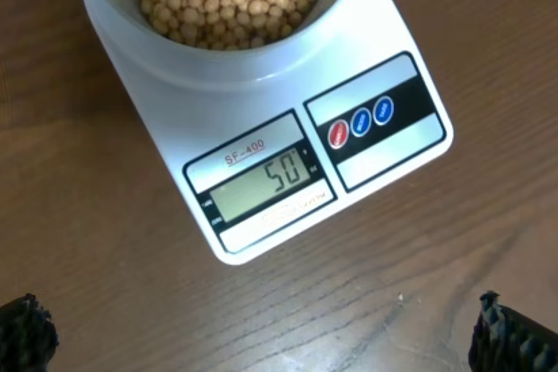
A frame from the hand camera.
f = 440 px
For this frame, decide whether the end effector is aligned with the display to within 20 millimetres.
No

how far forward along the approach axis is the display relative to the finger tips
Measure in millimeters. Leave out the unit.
143

